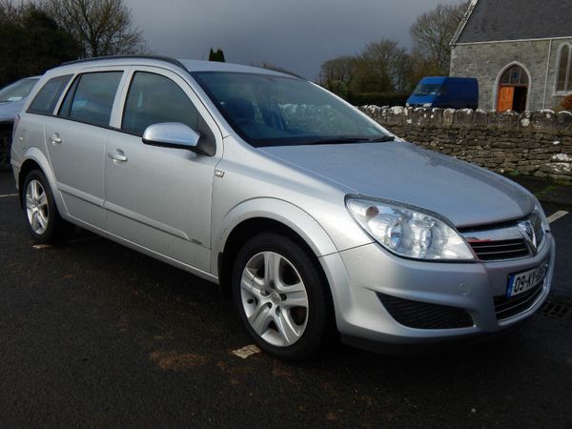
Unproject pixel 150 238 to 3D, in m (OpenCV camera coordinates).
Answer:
(-0.93, 0.17, 3.83)

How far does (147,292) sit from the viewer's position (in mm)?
4156

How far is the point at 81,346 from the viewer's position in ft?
10.7

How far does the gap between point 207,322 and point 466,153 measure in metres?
8.47

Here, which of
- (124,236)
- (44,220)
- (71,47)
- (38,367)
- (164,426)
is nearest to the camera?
(164,426)

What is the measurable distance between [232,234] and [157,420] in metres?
1.13

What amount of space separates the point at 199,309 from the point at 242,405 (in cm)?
128

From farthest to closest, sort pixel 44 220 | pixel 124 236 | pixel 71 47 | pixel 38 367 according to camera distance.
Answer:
pixel 71 47, pixel 44 220, pixel 124 236, pixel 38 367

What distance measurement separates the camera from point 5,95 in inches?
416

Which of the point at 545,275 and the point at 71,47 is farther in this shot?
the point at 71,47

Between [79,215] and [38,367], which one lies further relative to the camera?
[79,215]

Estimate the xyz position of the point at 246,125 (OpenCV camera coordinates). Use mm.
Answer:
(-250, -563, 3527)

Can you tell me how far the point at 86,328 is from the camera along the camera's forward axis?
351 centimetres

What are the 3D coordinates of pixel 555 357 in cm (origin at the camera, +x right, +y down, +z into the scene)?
(161, 86, 333)

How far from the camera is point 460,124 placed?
10.9 meters

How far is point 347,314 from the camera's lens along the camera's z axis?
2719 millimetres

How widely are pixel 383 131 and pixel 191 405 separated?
8.50 ft

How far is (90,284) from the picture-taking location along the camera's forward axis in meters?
4.29

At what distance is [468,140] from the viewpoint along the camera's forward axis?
35.5ft

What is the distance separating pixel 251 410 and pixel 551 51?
38.4 metres

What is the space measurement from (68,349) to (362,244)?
1.83 metres

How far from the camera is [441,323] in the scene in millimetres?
2678

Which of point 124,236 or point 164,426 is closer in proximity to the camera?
point 164,426
